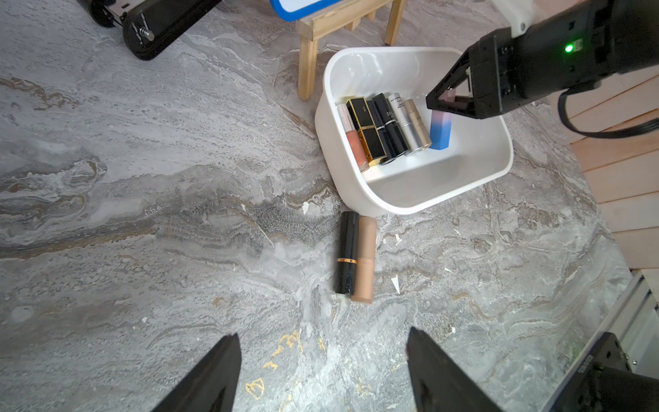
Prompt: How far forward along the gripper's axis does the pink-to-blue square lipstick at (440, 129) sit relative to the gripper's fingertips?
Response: ~23.9 cm

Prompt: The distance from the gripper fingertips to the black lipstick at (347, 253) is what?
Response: ~13.3 cm

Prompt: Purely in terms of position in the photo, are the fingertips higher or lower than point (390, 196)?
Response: lower

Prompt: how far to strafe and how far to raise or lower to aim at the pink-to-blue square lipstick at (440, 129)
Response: right: 14.7 cm and up: 4.2 cm

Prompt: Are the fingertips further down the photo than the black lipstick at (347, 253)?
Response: yes

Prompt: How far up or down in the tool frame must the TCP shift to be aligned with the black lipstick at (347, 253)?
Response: down: 4.9 cm

